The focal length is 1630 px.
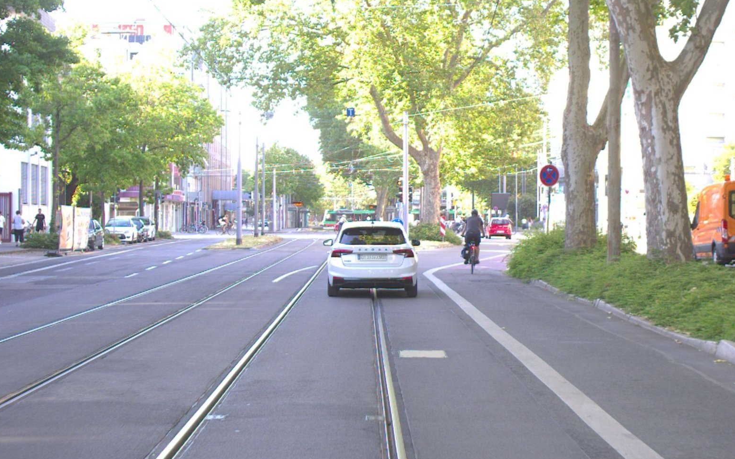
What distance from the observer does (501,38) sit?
79.6 metres

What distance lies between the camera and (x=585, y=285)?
31.5 metres

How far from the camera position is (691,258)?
2688 cm

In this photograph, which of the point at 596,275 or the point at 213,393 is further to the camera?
the point at 596,275

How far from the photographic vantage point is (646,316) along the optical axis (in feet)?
78.3

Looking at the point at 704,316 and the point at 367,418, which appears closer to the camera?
the point at 367,418

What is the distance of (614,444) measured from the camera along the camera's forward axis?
35.8 feet

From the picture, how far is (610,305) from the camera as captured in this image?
89.4 ft

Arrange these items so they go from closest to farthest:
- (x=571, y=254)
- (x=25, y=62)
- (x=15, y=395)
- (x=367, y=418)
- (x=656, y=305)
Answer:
(x=367, y=418), (x=15, y=395), (x=656, y=305), (x=571, y=254), (x=25, y=62)

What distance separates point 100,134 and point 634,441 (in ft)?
217

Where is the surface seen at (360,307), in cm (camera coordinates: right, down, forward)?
(-10, 126, 2638)

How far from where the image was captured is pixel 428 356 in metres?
17.5

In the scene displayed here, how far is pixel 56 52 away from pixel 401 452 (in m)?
43.3

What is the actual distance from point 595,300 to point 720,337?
10.6 meters

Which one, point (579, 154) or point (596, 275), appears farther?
point (579, 154)

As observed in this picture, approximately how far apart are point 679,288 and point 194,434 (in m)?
13.0

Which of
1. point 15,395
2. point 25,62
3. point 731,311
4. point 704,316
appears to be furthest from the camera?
point 25,62

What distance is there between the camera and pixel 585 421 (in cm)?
1214

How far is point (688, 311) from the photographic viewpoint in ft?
70.6

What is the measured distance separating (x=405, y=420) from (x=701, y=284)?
1142 cm

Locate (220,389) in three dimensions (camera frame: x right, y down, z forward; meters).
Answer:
(-1.26, 1.37, 13.96)

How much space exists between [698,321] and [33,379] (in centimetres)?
963

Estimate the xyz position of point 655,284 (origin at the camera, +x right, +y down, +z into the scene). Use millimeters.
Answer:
(4457, 845, 25163)
